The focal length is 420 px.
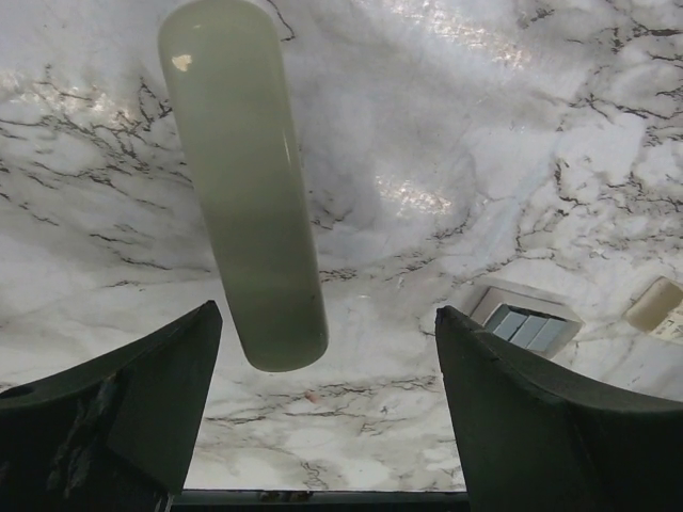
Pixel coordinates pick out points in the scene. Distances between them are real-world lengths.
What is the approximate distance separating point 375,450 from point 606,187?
0.655 ft

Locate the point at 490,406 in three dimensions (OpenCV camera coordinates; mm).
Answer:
(33, 33, 94)

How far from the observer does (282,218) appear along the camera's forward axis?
119mm

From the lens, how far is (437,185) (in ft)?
0.55

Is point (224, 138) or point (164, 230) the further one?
point (164, 230)

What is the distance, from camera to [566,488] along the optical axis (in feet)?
0.21

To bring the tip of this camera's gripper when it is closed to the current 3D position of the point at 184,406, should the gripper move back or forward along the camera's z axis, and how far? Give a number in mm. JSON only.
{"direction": "back", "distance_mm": 34}

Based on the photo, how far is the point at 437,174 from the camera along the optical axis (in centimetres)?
16.4

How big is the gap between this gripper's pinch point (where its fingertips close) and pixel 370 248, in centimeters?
4.1

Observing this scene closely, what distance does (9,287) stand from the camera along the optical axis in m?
0.15

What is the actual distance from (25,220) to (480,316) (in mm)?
194

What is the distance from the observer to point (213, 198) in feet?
0.37

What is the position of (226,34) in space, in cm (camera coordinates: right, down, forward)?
(-2.7, -5.2, 9.5)

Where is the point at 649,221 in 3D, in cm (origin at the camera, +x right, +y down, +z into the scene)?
(14.9, -1.9, 20.2)

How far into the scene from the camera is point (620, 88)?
0.16m

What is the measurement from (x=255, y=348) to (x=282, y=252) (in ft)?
0.12

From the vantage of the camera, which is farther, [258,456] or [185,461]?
[258,456]

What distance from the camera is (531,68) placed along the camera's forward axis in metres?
0.15

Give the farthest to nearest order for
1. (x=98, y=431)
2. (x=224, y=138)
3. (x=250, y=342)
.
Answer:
(x=250, y=342) → (x=224, y=138) → (x=98, y=431)

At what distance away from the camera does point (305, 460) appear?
25.6 cm

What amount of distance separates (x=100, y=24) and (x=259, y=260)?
0.08 meters

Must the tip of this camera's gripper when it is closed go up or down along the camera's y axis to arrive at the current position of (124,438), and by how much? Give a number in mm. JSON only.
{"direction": "down", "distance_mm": 18}

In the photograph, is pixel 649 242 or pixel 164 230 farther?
pixel 649 242

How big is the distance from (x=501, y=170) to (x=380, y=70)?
65 millimetres

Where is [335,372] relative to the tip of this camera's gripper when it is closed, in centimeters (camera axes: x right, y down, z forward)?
(0.2, 3.9, 6.7)

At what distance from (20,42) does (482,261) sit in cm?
18.3

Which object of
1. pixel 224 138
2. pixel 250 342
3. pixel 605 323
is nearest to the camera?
pixel 224 138
